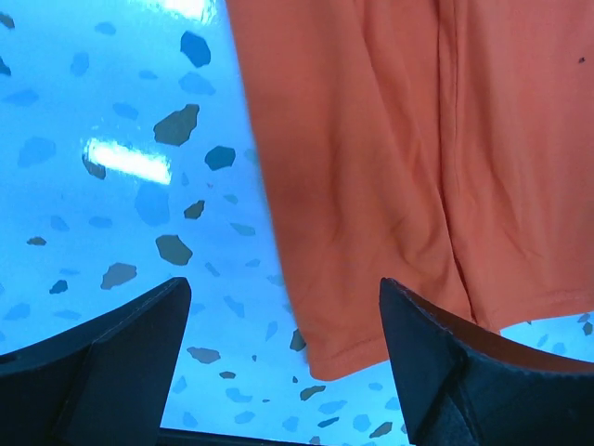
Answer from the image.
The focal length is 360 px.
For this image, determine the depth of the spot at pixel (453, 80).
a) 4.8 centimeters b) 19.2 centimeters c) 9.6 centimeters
b)
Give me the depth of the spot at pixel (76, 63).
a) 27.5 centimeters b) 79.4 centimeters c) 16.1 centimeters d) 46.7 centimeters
c)
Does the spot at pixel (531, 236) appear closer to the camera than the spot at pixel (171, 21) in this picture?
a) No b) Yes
a)
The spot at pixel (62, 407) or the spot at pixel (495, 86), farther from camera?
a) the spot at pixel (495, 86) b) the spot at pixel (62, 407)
a)
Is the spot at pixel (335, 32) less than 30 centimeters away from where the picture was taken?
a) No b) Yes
b)
